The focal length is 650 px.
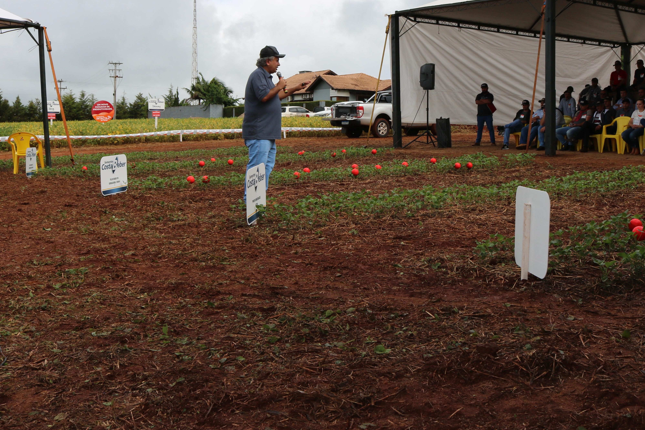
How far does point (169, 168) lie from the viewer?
1316cm

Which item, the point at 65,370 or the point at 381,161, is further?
the point at 381,161

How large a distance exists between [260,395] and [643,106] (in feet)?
43.6

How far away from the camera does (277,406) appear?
2.74 m

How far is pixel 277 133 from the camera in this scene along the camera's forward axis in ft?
23.3

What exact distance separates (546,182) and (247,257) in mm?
5148

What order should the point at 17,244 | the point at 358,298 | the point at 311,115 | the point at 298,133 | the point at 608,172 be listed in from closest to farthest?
the point at 358,298 → the point at 17,244 → the point at 608,172 → the point at 298,133 → the point at 311,115

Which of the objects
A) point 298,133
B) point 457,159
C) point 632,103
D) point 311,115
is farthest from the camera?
point 311,115

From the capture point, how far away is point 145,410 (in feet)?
9.11

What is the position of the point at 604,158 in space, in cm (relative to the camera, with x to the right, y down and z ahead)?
(576, -115, 1274)

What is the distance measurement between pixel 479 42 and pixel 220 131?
40.4 feet

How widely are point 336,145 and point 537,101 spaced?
19.3 feet

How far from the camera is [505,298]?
390cm

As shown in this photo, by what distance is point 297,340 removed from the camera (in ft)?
11.3

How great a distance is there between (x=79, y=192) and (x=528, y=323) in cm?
800

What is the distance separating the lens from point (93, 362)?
3.30m

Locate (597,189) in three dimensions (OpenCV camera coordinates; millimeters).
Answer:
(3457, -310, 7862)

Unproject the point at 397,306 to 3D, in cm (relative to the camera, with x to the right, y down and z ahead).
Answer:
(45, 54, 388)

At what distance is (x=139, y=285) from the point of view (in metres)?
4.67

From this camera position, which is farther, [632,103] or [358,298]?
[632,103]

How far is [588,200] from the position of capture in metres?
7.19

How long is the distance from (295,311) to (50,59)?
37.3 feet
